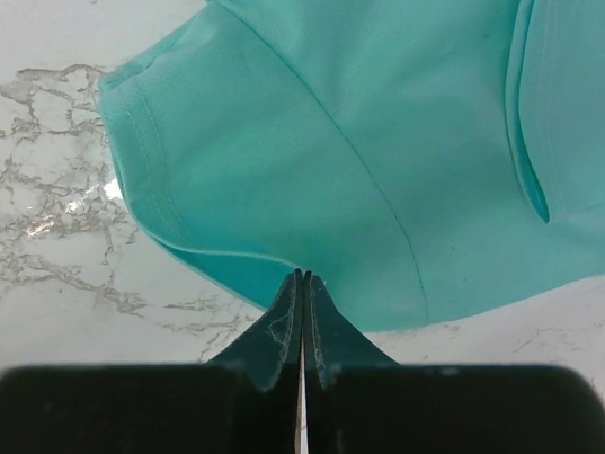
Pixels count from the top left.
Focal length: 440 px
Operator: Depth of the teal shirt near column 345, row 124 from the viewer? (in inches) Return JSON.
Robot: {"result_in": 7.5}
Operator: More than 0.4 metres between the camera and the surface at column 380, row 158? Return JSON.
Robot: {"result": false}
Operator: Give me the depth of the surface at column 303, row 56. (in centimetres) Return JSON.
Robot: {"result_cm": 17.3}
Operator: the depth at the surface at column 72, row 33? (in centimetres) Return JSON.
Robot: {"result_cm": 17.0}
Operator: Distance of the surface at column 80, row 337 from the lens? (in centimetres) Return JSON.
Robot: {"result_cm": 21.9}
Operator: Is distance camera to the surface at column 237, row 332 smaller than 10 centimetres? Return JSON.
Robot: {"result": false}
